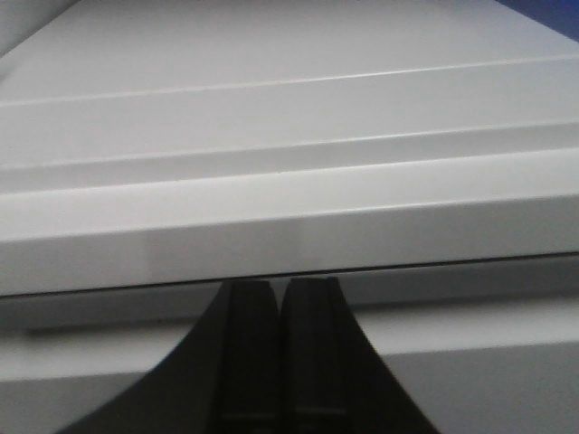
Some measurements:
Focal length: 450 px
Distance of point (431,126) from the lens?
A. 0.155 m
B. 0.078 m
A
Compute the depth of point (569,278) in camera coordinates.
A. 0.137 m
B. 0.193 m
A
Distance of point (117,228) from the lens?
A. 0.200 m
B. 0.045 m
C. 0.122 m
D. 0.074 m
C
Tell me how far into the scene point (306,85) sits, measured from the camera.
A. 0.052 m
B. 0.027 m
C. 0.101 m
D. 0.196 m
D
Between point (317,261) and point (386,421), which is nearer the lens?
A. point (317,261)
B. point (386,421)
B
